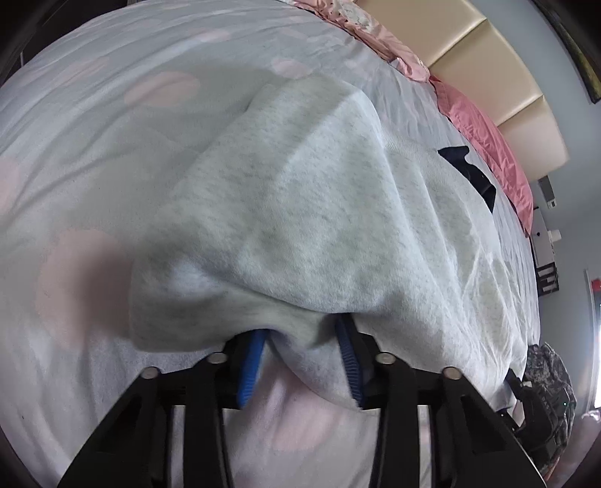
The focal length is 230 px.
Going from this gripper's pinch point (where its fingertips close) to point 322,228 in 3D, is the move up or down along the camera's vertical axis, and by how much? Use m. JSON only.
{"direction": "up", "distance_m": 0.046}

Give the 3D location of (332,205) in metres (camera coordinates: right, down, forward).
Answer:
(0.016, -0.023, 0.111)

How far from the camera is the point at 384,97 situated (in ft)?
1.040

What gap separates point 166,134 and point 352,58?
44.2 cm

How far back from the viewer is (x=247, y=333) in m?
0.095

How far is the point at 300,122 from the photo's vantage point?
116 millimetres

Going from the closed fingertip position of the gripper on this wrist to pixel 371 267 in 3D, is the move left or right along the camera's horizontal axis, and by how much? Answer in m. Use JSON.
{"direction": "right", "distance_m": 0.034}

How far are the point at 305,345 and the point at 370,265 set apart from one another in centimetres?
5.0

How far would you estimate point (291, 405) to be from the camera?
4.33 inches

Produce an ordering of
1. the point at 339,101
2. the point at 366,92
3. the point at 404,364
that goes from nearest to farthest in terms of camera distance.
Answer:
1. the point at 404,364
2. the point at 339,101
3. the point at 366,92

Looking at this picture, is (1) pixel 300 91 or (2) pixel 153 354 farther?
(1) pixel 300 91

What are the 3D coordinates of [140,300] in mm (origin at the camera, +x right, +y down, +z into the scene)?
(-74, 22, 86)

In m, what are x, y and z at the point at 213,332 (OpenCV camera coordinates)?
(-0.039, 0.036, 0.094)

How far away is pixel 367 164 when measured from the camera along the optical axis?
0.123 meters

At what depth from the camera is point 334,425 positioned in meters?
0.113

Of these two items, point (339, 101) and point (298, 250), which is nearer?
point (298, 250)

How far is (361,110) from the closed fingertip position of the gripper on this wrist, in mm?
138

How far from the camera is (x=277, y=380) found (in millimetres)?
113

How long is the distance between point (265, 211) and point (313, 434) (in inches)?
5.15

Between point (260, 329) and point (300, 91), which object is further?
point (300, 91)

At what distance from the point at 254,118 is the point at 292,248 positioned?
7.9 centimetres

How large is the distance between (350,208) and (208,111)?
0.464ft

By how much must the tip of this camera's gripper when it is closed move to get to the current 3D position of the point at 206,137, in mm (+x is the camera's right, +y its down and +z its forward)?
(-68, -119, 12)

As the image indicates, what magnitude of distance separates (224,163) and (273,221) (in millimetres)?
39

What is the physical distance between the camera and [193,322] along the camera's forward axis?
0.307 feet

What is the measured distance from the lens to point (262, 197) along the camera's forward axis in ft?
0.329

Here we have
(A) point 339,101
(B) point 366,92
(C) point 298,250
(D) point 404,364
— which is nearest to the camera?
(D) point 404,364
